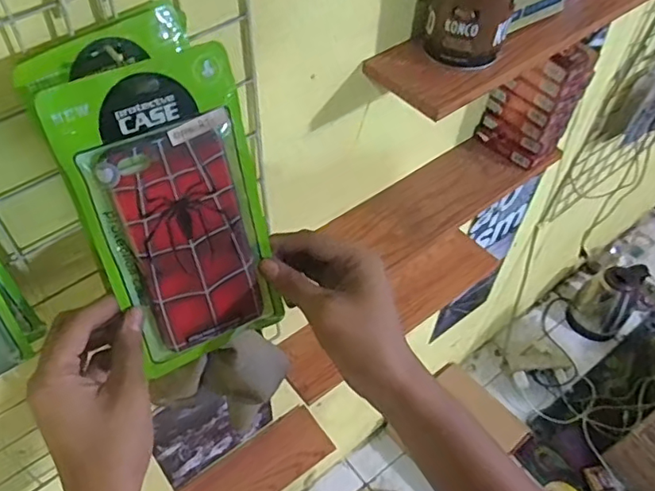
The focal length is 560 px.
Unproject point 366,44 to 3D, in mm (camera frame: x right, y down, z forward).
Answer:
(35, -193, 551)

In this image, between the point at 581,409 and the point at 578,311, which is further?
the point at 578,311

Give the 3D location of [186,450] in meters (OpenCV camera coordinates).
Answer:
(-0.219, 0.316, 0.852)

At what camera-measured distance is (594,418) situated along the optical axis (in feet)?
5.424

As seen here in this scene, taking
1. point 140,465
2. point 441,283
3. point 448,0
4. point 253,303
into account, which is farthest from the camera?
point 441,283

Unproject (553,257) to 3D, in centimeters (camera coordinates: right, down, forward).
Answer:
(66.6, 3.5, 176.8)

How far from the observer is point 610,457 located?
1472 millimetres

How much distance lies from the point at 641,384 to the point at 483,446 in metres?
1.543

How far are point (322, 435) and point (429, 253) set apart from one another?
1.248 ft

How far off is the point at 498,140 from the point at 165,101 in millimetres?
573

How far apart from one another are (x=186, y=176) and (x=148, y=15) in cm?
11.2

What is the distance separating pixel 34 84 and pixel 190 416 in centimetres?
58.5

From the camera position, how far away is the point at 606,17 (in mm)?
637

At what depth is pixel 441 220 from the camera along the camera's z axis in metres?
0.709

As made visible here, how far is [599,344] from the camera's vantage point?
182.4 cm

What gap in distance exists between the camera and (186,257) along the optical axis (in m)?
0.364

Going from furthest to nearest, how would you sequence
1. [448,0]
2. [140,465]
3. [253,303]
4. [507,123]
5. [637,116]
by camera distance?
[637,116] > [507,123] > [448,0] > [253,303] > [140,465]

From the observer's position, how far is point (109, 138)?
31.4 cm

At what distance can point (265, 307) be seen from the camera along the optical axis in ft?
1.375

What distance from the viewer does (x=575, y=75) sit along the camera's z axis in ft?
2.257

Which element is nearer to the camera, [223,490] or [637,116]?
[223,490]

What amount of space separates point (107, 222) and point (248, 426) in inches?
26.98

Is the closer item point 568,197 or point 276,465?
point 276,465
